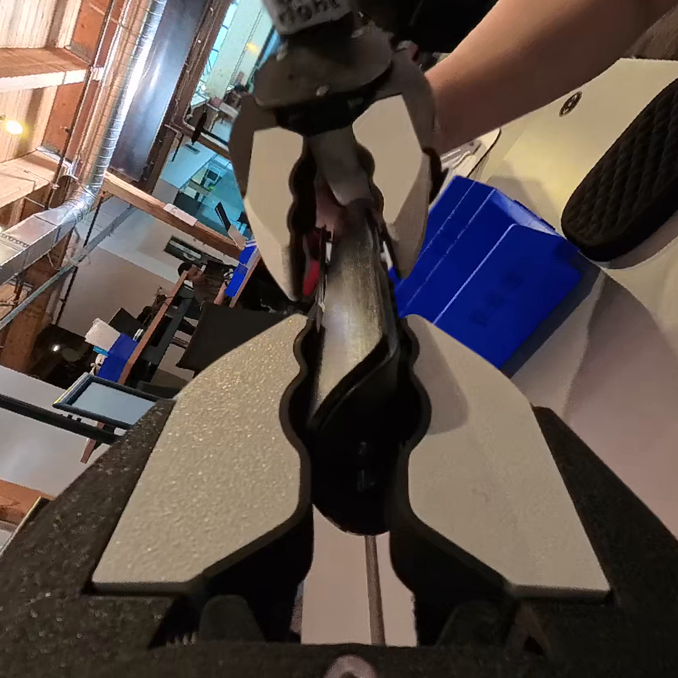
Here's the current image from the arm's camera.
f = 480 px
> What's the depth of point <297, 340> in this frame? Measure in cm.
11.4cm
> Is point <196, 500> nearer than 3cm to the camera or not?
no
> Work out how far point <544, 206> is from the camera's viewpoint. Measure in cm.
58.4cm
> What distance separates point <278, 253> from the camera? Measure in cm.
20.5cm
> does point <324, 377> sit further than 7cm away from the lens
yes
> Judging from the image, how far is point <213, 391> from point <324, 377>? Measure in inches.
0.9in
